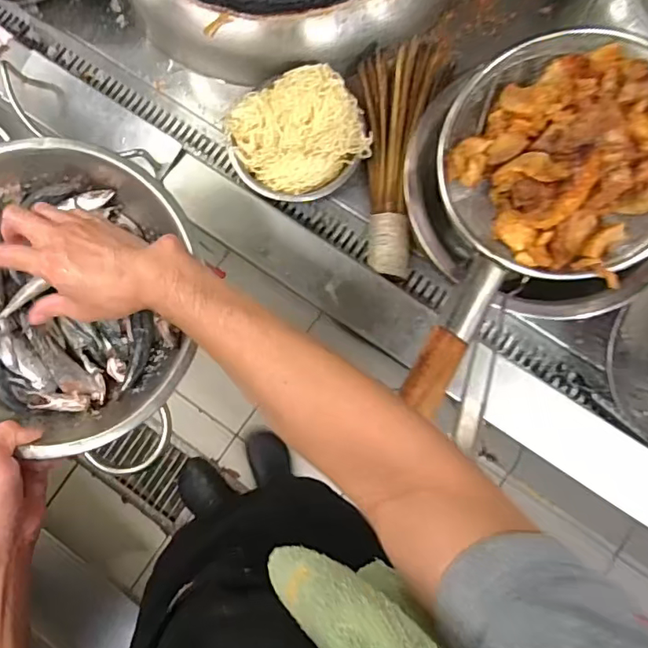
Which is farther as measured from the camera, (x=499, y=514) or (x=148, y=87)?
(x=148, y=87)

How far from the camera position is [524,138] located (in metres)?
0.586

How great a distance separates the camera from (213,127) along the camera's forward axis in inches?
28.79

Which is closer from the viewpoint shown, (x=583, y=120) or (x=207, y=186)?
(x=583, y=120)

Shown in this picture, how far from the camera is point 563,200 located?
1.857 ft

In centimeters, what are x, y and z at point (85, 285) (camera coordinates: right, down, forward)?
(-18.3, -3.0, 38.0)

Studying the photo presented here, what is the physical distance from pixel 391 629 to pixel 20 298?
15.54 inches

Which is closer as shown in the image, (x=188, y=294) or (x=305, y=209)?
(x=188, y=294)

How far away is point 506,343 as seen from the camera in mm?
728

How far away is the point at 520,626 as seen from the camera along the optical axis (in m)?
0.248

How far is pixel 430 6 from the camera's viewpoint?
2.371ft

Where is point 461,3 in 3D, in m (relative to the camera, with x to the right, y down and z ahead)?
(0.168, -0.424, 0.760)

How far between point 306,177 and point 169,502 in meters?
0.928

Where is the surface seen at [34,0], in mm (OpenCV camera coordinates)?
(-419, -467, 699)

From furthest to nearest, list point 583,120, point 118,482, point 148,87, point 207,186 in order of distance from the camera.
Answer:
1. point 118,482
2. point 148,87
3. point 207,186
4. point 583,120

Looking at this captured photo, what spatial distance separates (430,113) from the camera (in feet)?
1.983

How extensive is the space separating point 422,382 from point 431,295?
0.233 metres

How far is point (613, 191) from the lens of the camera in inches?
22.67

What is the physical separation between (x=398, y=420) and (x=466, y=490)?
0.052 m

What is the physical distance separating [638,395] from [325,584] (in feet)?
1.837

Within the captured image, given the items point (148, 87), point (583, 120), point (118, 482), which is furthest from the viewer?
point (118, 482)

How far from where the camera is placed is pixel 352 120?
0.655m

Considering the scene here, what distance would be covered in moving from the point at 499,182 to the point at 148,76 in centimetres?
49.1
